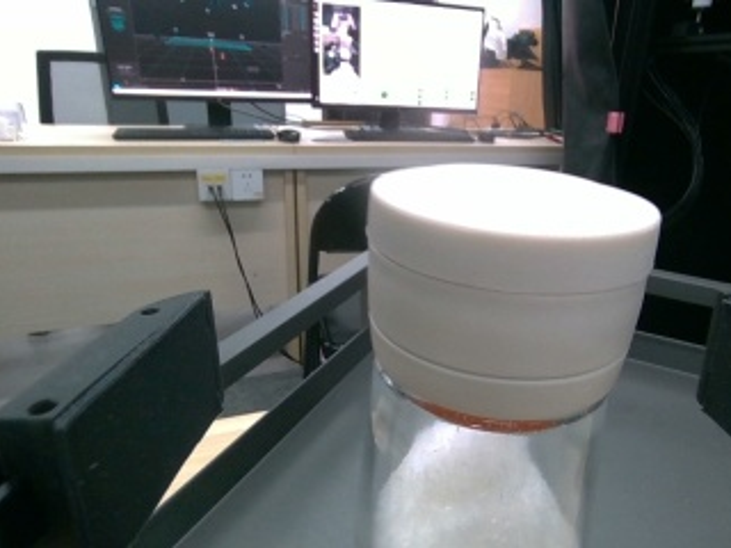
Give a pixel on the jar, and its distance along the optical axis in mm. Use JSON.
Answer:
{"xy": [503, 343], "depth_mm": 88}

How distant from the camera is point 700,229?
131.0 cm

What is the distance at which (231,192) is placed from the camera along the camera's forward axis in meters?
1.391

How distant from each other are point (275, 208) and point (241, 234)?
12.1 centimetres

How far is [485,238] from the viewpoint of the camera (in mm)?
84

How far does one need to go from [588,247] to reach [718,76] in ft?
5.021

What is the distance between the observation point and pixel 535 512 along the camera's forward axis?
0.338 feet

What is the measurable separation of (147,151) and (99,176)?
13.4cm

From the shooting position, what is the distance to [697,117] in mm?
1267

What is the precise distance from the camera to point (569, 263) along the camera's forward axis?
0.083 m

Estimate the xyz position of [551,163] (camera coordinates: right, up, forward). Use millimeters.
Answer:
(644, 383, 1667)

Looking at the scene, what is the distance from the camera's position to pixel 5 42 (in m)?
3.009

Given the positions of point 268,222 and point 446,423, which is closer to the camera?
point 446,423

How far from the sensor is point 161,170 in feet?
4.352

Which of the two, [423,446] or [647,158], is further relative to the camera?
[647,158]

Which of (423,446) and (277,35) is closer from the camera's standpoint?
(423,446)

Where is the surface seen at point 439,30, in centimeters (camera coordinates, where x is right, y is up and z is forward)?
(25.4, 82.7, 167.0)

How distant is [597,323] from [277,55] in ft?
5.584
